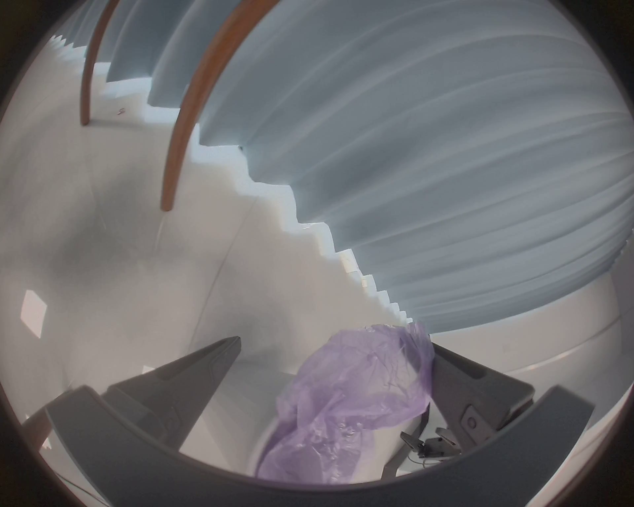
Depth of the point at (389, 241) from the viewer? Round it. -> 66 centimeters
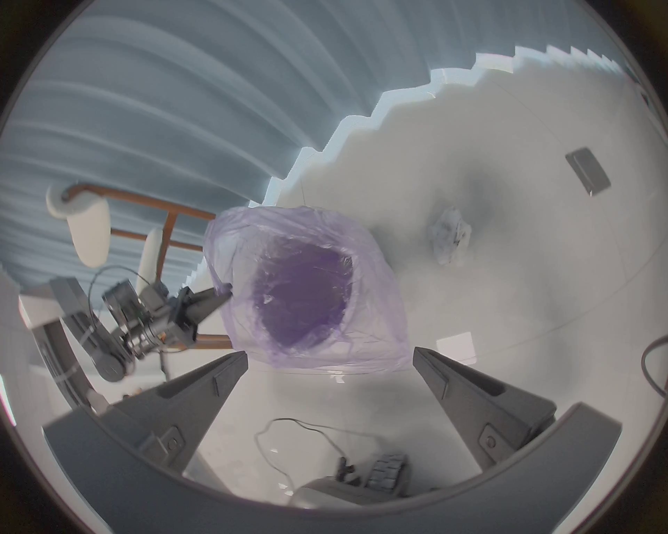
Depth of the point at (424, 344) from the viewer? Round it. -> 35 centimeters
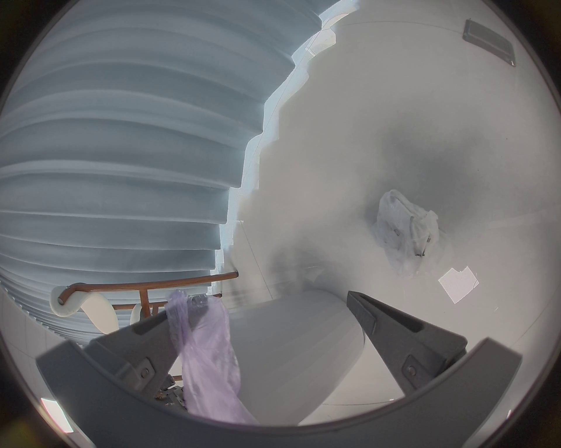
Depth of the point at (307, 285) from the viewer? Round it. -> 32 centimeters
